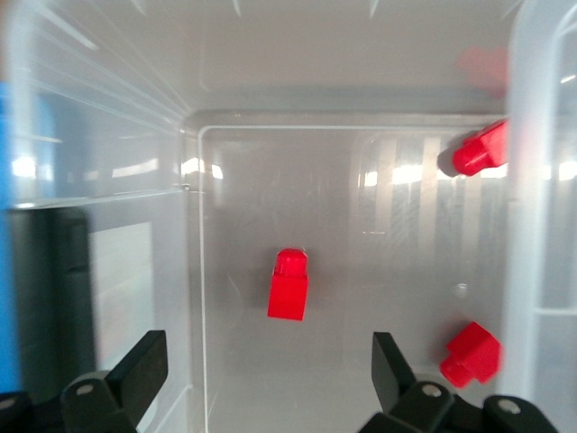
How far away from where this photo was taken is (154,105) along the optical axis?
310mm

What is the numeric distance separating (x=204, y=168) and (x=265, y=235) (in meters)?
0.085

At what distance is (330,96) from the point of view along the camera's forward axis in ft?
1.035

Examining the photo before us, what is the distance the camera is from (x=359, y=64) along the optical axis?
31.1cm

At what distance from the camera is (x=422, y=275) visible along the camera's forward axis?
0.333 metres

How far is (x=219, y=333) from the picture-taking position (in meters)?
0.339

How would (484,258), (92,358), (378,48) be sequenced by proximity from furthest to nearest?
(484,258) > (378,48) > (92,358)

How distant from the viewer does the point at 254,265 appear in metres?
0.332

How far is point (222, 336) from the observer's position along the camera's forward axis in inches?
13.35

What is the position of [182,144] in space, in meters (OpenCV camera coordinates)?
(-0.100, -0.070, 0.321)

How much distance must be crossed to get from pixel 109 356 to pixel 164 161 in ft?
0.564

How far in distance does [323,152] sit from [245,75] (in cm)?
9.8

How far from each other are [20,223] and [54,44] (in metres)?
0.087

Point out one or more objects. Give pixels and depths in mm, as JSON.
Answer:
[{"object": "tiny bright red plastic block", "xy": [288, 285], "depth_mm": 296}]

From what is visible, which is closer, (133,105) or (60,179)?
(60,179)

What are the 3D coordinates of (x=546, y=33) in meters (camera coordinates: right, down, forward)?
(0.161, -0.118, 0.219)

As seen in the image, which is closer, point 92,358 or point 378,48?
point 92,358

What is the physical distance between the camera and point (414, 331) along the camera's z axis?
339mm
